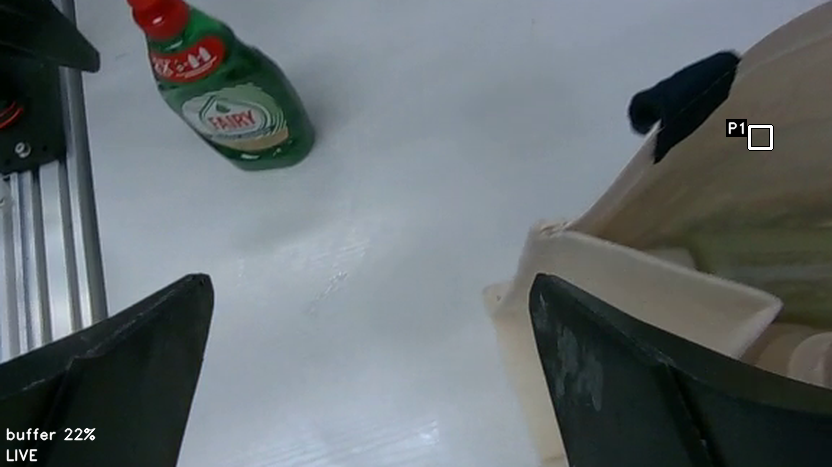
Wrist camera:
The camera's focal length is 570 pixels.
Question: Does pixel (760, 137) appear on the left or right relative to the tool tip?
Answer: right

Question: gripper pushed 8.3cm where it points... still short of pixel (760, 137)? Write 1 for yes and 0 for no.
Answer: 1

